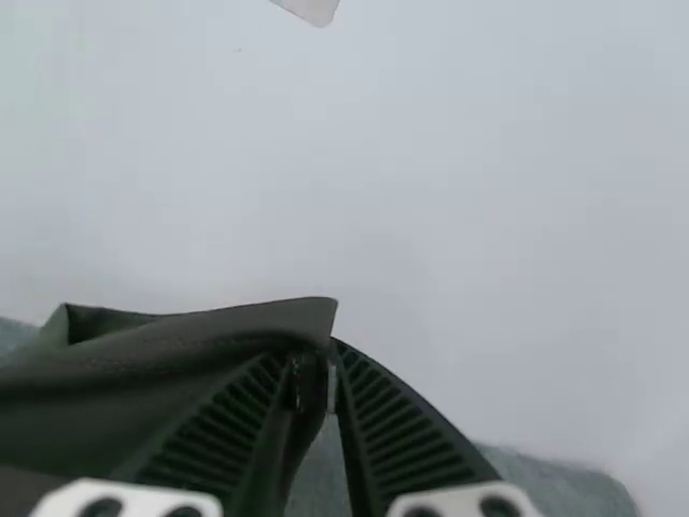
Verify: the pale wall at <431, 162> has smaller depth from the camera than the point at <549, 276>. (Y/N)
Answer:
Y
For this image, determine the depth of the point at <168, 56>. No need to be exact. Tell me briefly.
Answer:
Maybe 0.33 m.
